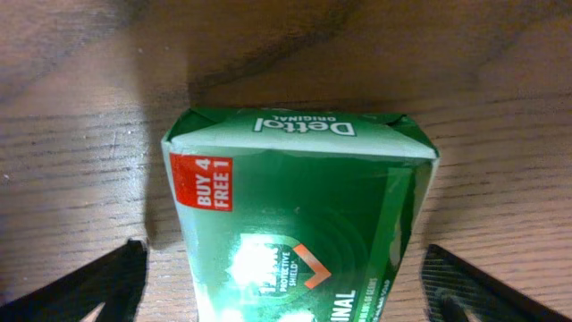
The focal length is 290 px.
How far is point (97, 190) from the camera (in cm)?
9.0
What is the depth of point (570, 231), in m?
0.097
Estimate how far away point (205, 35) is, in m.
0.067
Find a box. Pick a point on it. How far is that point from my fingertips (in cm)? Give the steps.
Where the fingertips would meet: pixel (282, 266), depth: about 9.5 cm
Box: pixel (300, 183), depth: about 5.5 cm
Forward = object depth - fingertip depth = 5.5 - 9.5 = -4.0 cm
Right of the fingertips: about 0.4 cm
Down from the fingertips: about -3.0 cm
Distance = sqrt(forward^2 + right^2 + down^2) = sqrt((-4.0)^2 + 0.4^2 + (-3.0)^2) = 5.0 cm
